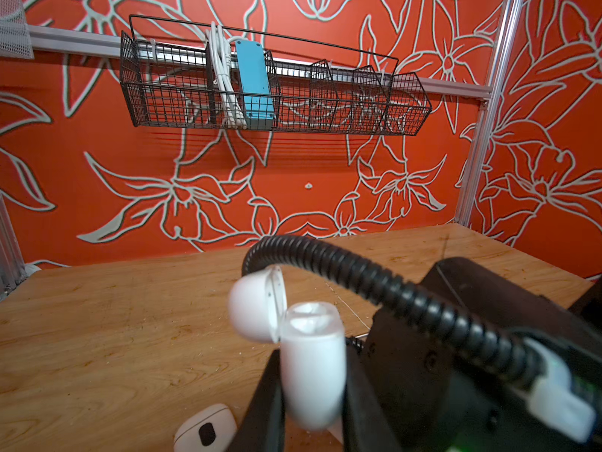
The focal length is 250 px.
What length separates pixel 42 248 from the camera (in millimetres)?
538

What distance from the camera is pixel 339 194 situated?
0.716 metres

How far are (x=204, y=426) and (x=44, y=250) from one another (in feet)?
1.755

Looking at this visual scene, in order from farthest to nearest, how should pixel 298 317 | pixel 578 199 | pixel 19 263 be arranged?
pixel 578 199
pixel 19 263
pixel 298 317

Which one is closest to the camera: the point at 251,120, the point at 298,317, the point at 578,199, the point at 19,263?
the point at 298,317

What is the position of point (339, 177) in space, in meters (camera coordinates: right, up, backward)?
(0.110, 0.128, -0.700)

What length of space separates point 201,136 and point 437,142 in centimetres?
68.1

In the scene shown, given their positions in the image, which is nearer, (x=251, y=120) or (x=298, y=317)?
(x=298, y=317)

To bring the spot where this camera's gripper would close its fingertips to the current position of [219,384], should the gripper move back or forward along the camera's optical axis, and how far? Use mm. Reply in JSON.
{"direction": "forward", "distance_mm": 219}

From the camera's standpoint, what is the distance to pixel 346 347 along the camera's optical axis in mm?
90

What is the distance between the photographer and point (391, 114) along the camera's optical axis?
65.6 cm

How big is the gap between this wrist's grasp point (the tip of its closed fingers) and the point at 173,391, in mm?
290

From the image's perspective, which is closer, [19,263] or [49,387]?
[49,387]

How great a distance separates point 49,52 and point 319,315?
0.645 metres

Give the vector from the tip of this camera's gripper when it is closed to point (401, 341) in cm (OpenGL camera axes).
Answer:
(3.7, 0.5, -0.5)

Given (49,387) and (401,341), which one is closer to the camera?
(401,341)

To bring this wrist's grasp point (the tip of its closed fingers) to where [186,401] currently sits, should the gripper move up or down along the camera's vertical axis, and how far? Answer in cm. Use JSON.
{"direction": "down", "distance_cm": 13.6}

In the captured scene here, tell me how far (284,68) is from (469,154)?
0.674m

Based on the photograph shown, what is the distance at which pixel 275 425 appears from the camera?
7.0 centimetres

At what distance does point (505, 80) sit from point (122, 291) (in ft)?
3.609

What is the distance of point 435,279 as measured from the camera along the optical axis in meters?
0.100

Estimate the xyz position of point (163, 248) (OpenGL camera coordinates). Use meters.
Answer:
(-0.323, -0.047, -0.612)

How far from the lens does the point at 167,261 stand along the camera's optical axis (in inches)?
22.37

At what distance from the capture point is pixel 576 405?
6.5cm

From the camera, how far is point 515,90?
70.2 centimetres

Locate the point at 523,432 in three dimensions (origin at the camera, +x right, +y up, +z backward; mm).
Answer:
(62, -54, -69)

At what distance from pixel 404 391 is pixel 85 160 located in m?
0.649
